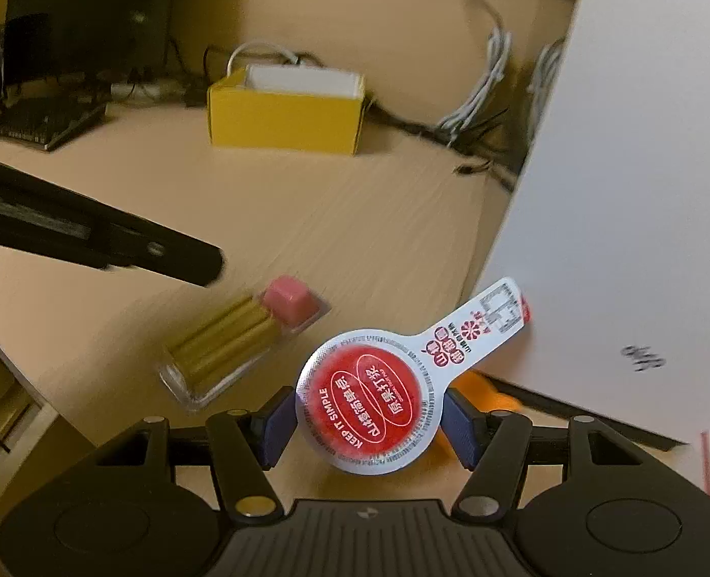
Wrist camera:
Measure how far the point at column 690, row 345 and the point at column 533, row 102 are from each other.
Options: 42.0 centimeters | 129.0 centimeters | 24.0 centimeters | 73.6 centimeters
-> 42.0 centimeters
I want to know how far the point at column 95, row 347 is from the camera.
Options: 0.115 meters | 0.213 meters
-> 0.213 meters
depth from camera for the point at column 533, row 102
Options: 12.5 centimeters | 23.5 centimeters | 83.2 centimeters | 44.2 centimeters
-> 44.2 centimeters
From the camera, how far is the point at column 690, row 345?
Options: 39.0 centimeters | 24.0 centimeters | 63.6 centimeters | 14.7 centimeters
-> 14.7 centimeters
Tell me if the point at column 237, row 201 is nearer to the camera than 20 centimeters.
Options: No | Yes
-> No
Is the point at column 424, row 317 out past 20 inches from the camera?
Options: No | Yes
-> No
